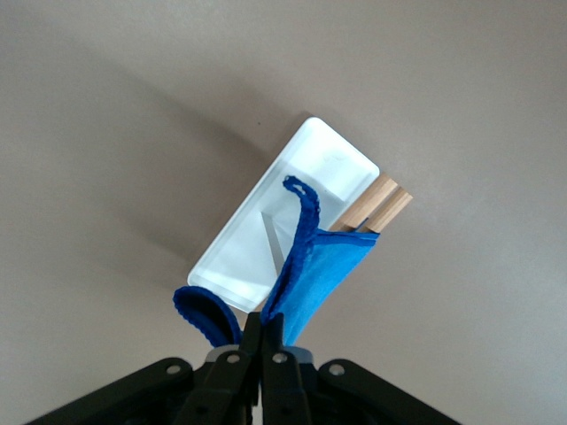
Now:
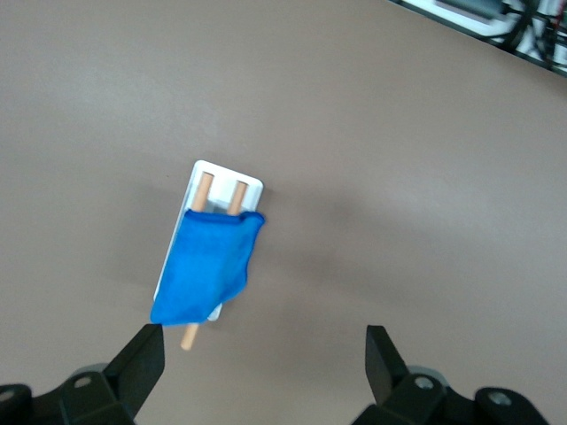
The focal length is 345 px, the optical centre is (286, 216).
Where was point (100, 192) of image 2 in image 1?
[153, 120]
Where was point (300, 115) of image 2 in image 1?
[460, 101]
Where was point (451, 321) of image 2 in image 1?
[479, 354]
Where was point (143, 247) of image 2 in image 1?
[193, 213]
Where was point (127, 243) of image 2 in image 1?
[171, 203]
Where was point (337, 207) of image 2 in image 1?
[442, 224]
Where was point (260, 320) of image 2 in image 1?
hidden
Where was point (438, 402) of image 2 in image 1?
on the gripper
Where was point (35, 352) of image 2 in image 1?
out of view
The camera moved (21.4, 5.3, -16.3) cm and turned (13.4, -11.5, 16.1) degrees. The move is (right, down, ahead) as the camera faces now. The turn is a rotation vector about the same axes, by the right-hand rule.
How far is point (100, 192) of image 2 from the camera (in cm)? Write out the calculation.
Match in image 1: (153, 120)
Lens distortion: small
Without the rotation = (153, 120) rotated by (-13.4, 11.5, -16.1) degrees = (221, 233)
Shift in x = 221 − 100 = 121 px
Pixels from centre = 221 − 286 = -65 px
Depth = (focal length × move right − pixels from centre × move ahead) ÷ shift = (345 × 21.4 − (-65) × (-16.3)) ÷ 121 = (7383 − 1059.5) ÷ 121 = 6323.5 ÷ 121 = 52.3 cm
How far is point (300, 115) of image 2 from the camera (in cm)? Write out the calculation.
Match in image 1: (460, 101)
Lens distortion: small
Without the rotation = (460, 101) rotated by (-13.4, 11.5, -16.1) degrees = (509, 122)
Shift in x = 509 − 300 = 209 px
Pixels from centre = 509 − 286 = 223 px
Depth = (focal length × move right − pixels from centre × move ahead) ÷ shift = (345 × 21.4 − 223 × (-16.3)) ÷ 209 = (7383 − (-3634.9)) ÷ 209 = 11017.9 ÷ 209 = 52.7 cm
